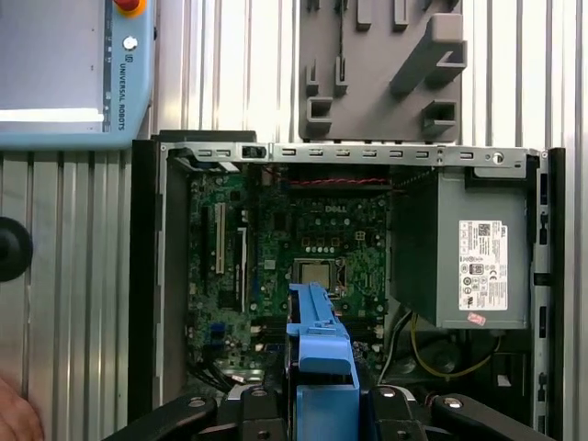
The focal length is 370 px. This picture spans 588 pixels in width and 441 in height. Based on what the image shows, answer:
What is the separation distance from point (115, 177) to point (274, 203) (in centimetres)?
20.9

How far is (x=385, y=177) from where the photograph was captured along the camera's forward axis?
1.037ft

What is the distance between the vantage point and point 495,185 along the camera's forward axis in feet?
0.988

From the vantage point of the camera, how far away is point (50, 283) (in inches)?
18.37

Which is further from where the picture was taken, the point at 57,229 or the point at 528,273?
the point at 57,229

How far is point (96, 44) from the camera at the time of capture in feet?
1.418

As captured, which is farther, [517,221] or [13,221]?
[13,221]

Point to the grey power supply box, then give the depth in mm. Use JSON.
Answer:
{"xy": [459, 253], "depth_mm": 312}

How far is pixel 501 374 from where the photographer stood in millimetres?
317

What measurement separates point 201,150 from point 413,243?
0.230m

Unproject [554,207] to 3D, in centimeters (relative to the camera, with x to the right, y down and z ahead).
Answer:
(21.9, -1.5, 30.2)

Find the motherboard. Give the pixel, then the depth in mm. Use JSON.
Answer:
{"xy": [312, 234], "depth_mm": 452}

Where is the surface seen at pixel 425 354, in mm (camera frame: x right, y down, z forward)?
(168, 162, 456)

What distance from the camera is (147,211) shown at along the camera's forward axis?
0.974ft

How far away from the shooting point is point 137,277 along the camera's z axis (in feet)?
0.971

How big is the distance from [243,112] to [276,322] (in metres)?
0.268

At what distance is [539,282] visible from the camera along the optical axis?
303 mm

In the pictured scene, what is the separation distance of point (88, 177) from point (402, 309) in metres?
0.438

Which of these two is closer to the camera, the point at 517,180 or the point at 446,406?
the point at 446,406

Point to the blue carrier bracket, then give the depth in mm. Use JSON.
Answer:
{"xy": [321, 353], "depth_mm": 130}
